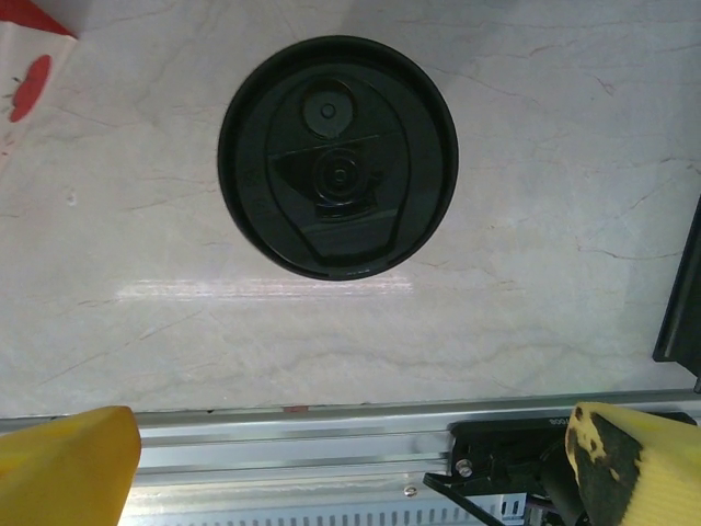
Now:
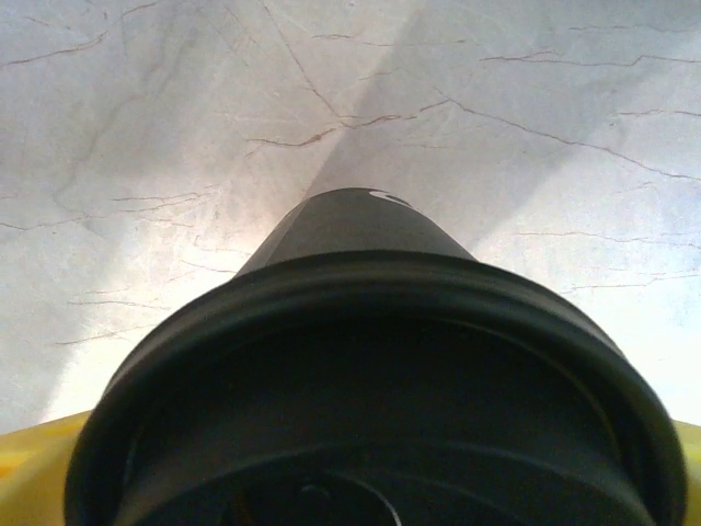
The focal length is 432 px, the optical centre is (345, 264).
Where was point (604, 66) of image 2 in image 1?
[462, 26]
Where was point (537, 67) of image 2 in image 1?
[424, 26]
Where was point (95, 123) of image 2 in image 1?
[164, 57]
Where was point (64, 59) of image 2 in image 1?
[148, 18]
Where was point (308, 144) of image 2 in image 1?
hidden
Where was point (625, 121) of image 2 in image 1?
[479, 60]
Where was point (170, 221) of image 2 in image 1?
[206, 121]
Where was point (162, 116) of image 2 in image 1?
[205, 53]
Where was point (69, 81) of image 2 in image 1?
[150, 31]
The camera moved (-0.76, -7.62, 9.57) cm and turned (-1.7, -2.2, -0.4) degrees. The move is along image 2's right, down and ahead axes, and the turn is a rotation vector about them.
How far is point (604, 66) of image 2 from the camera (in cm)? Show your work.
Match in image 1: (462, 26)
Lens distortion: small
Without the rotation = (462, 26) rotated by (1.7, 2.2, 0.4) degrees = (484, 7)
Shift in x = 484 - 604 = -120 px
Pixels from centre = 484 - 345 = 139 px
Depth = (focal length · move right - pixels from centre · move ahead) / shift = (432 · (-0.76) - 139 · 9.57) / (-120) = (-328.32 - 1330.23) / (-120) = -1658.55 / (-120) = 13.8 cm
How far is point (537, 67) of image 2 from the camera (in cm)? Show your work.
Match in image 1: (424, 26)
Lens distortion: small
Without the rotation = (424, 26) rotated by (1.7, 2.2, 0.4) degrees = (445, 8)
Shift in x = 445 - 537 = -92 px
Pixels from centre = 445 - 345 = 100 px
Depth = (focal length · move right - pixels from centre · move ahead) / shift = (432 · (-0.76) - 100 · 9.57) / (-92) = (-328.32 - 957) / (-92) = -1285.32 / (-92) = 14.0 cm
